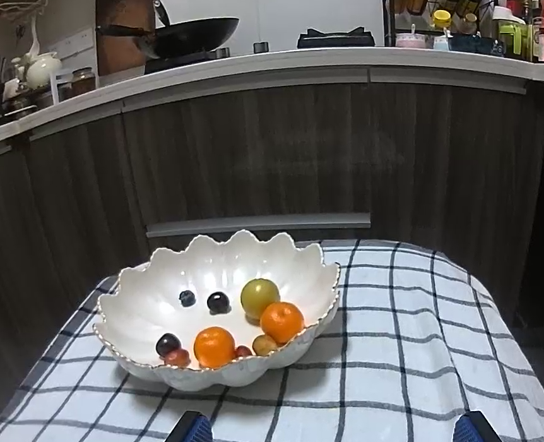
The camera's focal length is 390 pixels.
How far does the camera sit from the spot at pixel (57,56)?
1437 mm
How far away from the viewer does the spot at pixel (267,15) sit?
1291 mm
From the camera's viewpoint, is the spot at pixel (131,240) closer in than the spot at pixel (349,340)?
No
From the camera's point of view, is the spot at pixel (382,0) more than 2000 mm away?
No
how far between the spot at pixel (57,56) and the spot at pixel (267,15)
927 mm
Judging from the image, how far is the spot at pixel (131,240) from the spot at pixel (352,124)?
660 mm
please estimate depth for the spot at pixel (352,124)
839 mm
What depth does the camera see the spot at pixel (124,21) at?
1344 mm
